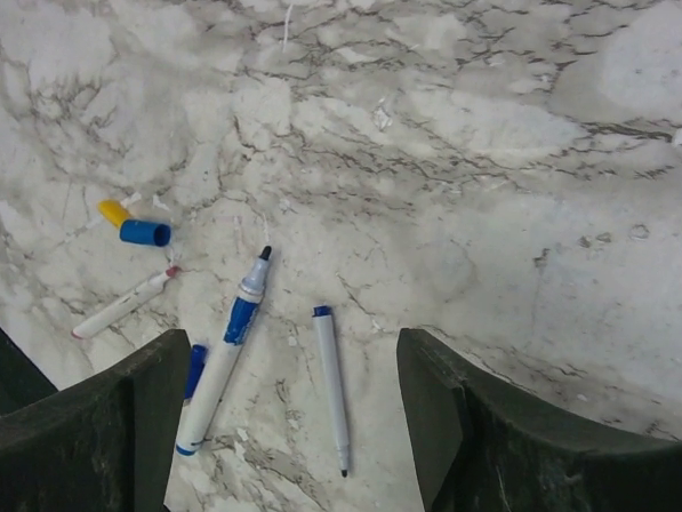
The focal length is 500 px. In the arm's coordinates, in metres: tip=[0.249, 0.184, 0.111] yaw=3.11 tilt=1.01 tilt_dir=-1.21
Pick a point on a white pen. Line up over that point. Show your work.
White pen: pixel (321, 313)
Spot straight below the gripper: (410, 318)
Offset right in the image ~ -0.046 m
Offset up in the image ~ 0.002 m
Image right, in the arm's axes = (cos(yaw), sin(yaw)) = (cos(3.11), sin(3.11)) = (-1.000, 0.032)
Image up, in the arm's axes = (-sin(yaw), cos(yaw)) = (-0.032, -1.000)
Move = offset right * image right + offset up * image up = -0.046 * (-1.000, 0.032) + 0.002 * (-0.032, -1.000) = (0.046, -0.003) m
Target = tip + move = (0.249, 0.184) + (0.046, -0.003) = (0.295, 0.181) m
Length of the move = sqrt(0.046**2 + (-0.003)**2) = 0.046 m
Lined up before moving (within 0.02 m)? 0.046 >= 0.02, so no
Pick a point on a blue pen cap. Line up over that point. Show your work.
Blue pen cap: pixel (146, 233)
Spot straight below the gripper: (410, 318)
Offset right in the image ~ -0.163 m
Offset up in the image ~ 0.049 m
Image right, in the arm's axes = (cos(yaw), sin(yaw)) = (cos(3.11), sin(3.11)) = (-1.000, 0.032)
Image up, in the arm's axes = (-sin(yaw), cos(yaw)) = (-0.032, -1.000)
Move = offset right * image right + offset up * image up = -0.163 * (-1.000, 0.032) + 0.049 * (-0.032, -1.000) = (0.161, -0.054) m
Target = tip + move = (0.249, 0.184) + (0.161, -0.054) = (0.410, 0.130) m
Length of the move = sqrt(0.161**2 + (-0.054)**2) = 0.170 m
Lined up before moving (within 0.02 m)? 0.170 >= 0.02, so no
